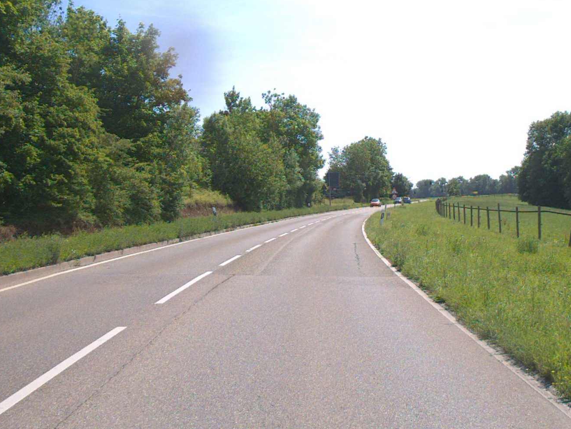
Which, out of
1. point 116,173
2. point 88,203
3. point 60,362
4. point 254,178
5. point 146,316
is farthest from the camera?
point 254,178

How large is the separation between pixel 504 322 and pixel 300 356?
2359mm

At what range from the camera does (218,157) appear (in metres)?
63.4

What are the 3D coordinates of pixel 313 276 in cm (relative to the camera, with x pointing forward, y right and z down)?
(1388, 55, 116)

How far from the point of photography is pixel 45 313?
941cm

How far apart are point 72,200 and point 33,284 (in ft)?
56.9

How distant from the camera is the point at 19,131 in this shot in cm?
2466

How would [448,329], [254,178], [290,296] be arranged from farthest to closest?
[254,178], [290,296], [448,329]

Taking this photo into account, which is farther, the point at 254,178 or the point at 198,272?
the point at 254,178

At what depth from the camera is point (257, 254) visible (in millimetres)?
18993

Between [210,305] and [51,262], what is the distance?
21.2 ft

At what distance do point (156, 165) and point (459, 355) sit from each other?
106 ft

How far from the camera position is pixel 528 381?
5912mm

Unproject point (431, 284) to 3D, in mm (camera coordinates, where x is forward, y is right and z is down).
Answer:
(11979, 2506, 1141)

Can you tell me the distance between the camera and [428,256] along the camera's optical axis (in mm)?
14699

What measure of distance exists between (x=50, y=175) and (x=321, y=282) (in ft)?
51.9

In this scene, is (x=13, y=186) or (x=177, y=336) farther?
(x=13, y=186)

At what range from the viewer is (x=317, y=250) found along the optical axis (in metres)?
20.7

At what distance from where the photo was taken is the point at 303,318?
8.95 m

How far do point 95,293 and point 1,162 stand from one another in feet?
47.6

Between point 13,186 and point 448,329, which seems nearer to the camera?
point 448,329

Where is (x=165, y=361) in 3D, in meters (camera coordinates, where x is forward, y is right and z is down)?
(6.56, -1.11, 1.29)

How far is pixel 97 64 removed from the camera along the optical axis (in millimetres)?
40145
